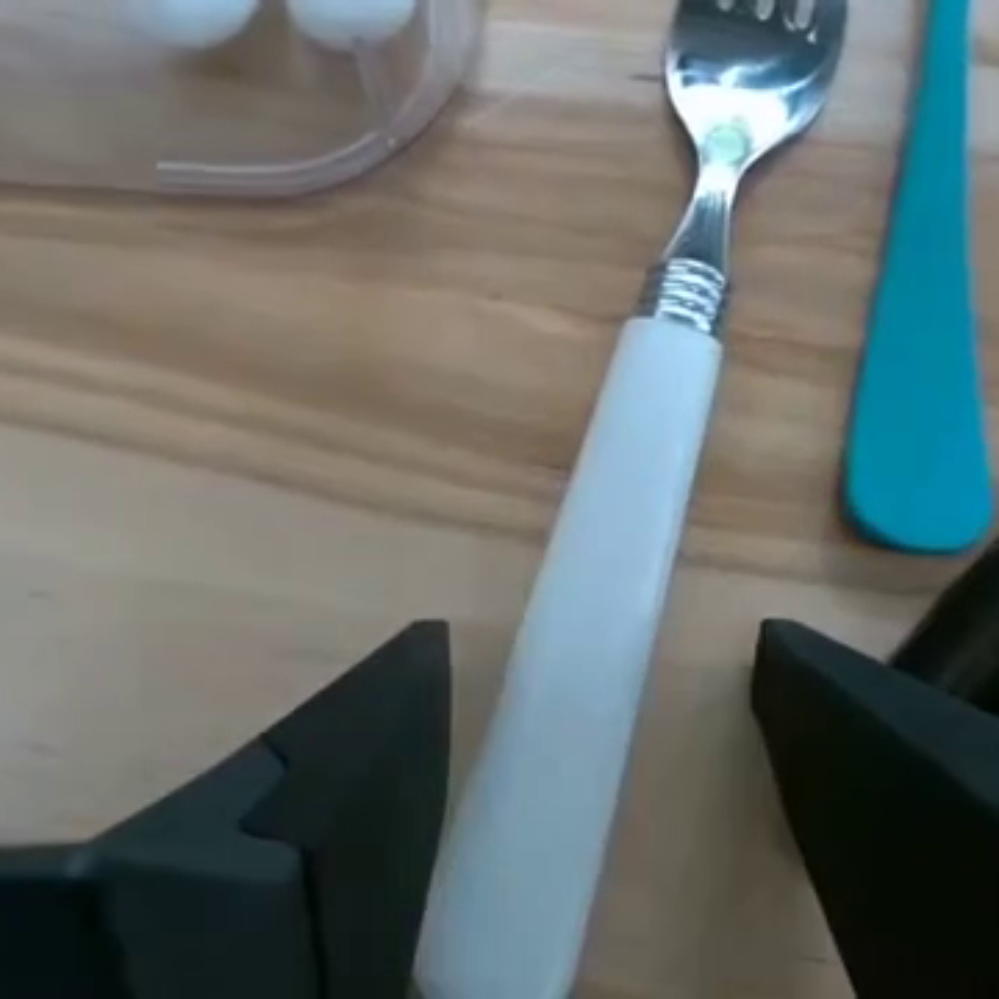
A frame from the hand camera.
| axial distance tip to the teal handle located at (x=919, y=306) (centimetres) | 2.4 |
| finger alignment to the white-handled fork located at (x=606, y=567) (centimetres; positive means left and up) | (0.2, 1.1) |
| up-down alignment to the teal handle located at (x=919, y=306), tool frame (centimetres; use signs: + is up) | 3.8 |
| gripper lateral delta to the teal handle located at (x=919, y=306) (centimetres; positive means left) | -4.1 |
